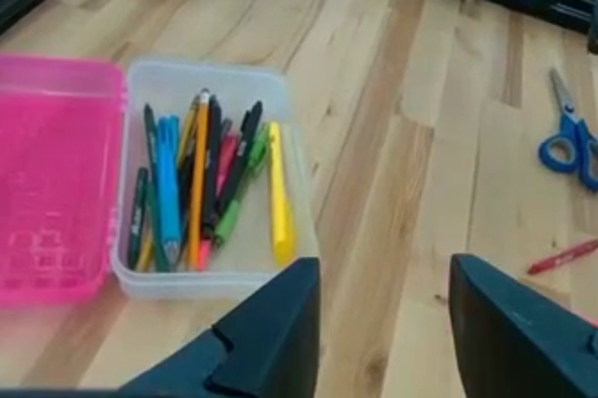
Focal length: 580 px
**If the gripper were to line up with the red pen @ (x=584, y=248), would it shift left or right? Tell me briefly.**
Compared with the jaws, the red pen @ (x=584, y=248) is off to the right.

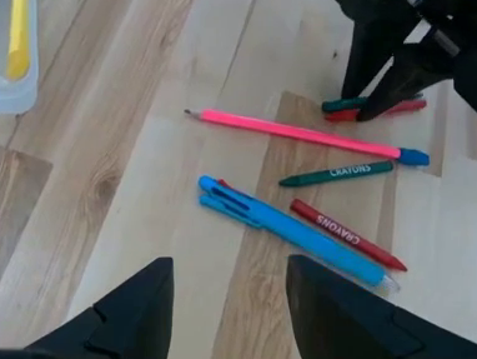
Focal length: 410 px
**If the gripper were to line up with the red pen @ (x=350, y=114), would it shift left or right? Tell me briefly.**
Compared with the jaws, the red pen @ (x=350, y=114) is off to the right.

